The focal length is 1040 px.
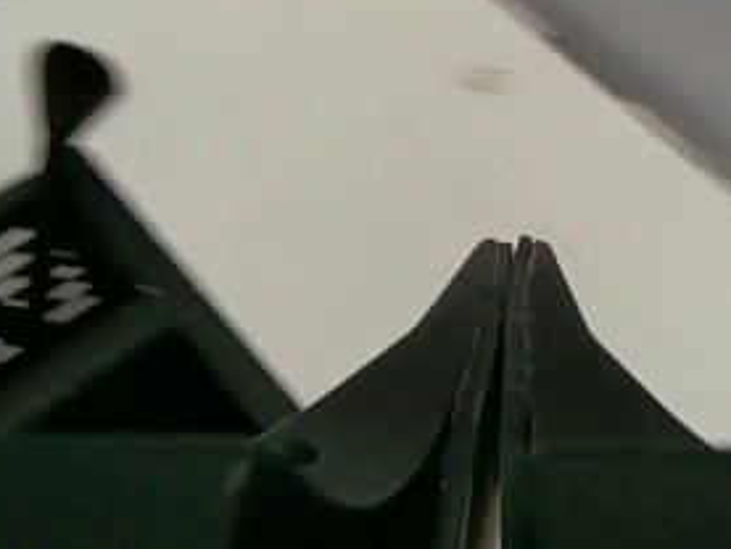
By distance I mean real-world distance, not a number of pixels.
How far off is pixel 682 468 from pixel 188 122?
2.058 feet

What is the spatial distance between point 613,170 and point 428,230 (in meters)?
0.116

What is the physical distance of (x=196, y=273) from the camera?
23.05 inches

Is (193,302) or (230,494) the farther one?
(193,302)

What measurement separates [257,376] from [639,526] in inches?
14.72

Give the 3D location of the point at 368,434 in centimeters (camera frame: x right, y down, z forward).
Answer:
(0.1, 1.2, 8.4)

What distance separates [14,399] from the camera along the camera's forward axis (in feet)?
1.337

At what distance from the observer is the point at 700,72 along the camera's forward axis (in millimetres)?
573

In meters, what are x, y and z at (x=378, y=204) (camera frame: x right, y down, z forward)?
(0.009, -0.040, 0.599)

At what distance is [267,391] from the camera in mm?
399

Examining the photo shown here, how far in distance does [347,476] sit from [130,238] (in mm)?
379

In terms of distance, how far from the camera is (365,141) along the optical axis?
2.044 feet

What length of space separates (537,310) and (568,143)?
1.671 ft

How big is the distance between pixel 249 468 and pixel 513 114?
601 millimetres

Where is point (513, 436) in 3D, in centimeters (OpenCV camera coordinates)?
(1.2, 1.3, 8.3)

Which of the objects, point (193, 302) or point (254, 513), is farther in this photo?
point (193, 302)

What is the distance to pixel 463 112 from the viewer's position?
62.9 cm

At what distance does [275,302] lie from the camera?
572 mm

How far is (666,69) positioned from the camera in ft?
1.961

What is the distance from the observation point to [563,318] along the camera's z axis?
11.3 centimetres
